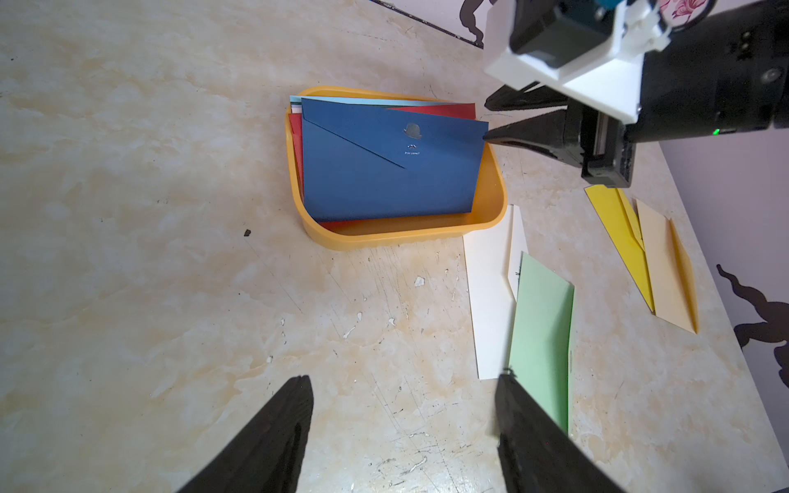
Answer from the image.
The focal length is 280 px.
<question>Trimming the image upward from its lower edge, which of the navy envelope located at (384, 179) or the cream envelope located at (486, 298) is the last to be trimmed off?</question>
<answer>The navy envelope.</answer>
<question>Which of the navy envelope located at (384, 179) or the cream envelope located at (486, 298) survives longer if the picture is cropped upward from its bottom?</question>
<answer>The navy envelope.</answer>
